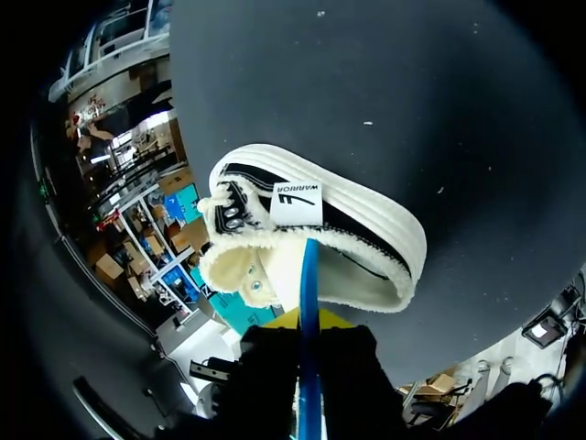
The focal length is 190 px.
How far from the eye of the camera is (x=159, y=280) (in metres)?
2.312

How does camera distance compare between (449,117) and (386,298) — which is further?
(386,298)

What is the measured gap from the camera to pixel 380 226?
116 millimetres

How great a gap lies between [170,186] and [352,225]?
5.178ft

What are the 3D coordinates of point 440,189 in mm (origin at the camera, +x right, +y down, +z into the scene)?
(87, -29, 100)

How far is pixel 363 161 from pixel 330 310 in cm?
25.4

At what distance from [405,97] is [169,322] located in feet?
14.517

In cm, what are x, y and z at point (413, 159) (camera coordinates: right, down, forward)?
(6.9, -4.8, 10.3)

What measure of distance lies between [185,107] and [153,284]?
3123mm

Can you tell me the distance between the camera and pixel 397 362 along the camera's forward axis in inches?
10.14

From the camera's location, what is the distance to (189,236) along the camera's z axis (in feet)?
4.896

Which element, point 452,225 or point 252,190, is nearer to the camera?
point 452,225

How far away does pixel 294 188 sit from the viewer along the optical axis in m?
0.136

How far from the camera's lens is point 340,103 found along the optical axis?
0.113 metres

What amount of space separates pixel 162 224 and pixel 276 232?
3021mm

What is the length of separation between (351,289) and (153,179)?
277.8 centimetres

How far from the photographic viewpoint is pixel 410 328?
7.52 inches

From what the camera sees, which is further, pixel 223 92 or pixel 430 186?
pixel 223 92

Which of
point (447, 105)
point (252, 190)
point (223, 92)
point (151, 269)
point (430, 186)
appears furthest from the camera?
point (151, 269)

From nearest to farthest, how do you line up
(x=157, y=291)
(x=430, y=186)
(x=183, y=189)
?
(x=430, y=186)
(x=183, y=189)
(x=157, y=291)

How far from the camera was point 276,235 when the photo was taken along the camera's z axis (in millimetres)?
112

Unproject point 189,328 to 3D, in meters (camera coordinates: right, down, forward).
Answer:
(-2.228, 1.798, 2.857)

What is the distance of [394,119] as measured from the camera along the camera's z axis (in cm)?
9.6
